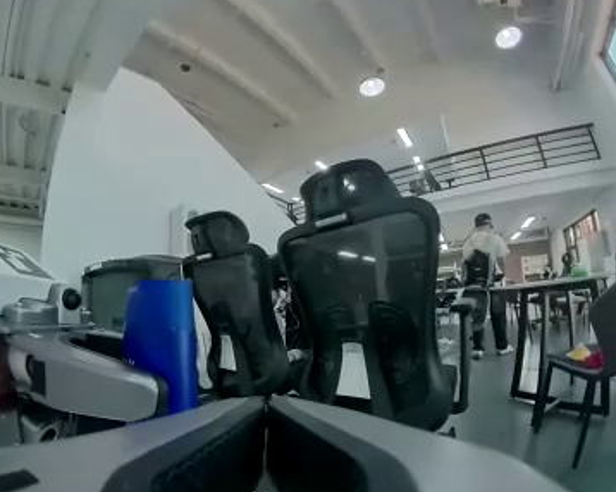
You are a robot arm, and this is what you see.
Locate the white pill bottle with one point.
White pill bottle not found.
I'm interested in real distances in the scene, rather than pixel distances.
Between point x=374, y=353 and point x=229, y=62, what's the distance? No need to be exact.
656cm.
